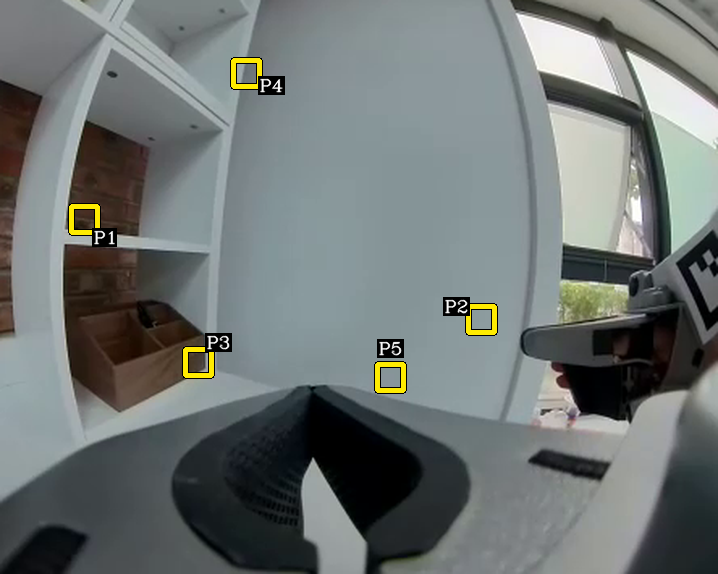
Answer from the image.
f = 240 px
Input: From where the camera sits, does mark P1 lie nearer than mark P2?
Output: yes
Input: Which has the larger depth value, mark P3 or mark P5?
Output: mark P5
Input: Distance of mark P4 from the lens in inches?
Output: 26.6 in
